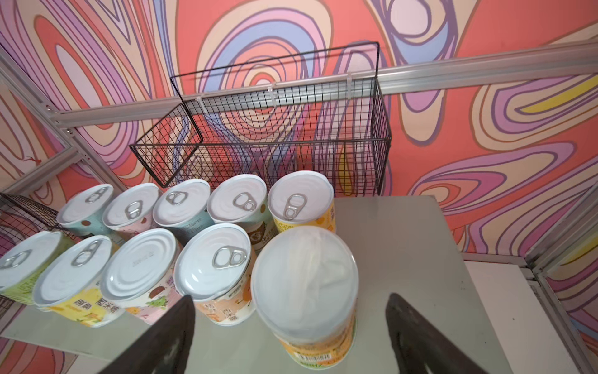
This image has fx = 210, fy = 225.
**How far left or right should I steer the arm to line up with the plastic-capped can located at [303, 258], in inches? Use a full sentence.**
The lateral move that lines the hand up with the plastic-capped can located at [303, 258] is 0.5 inches to the right.

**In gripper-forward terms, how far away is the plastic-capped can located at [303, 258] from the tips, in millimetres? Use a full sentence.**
Projected onto the approach axis, the distance from the fingertips to the plastic-capped can located at [303, 258] comes to 51 millimetres.

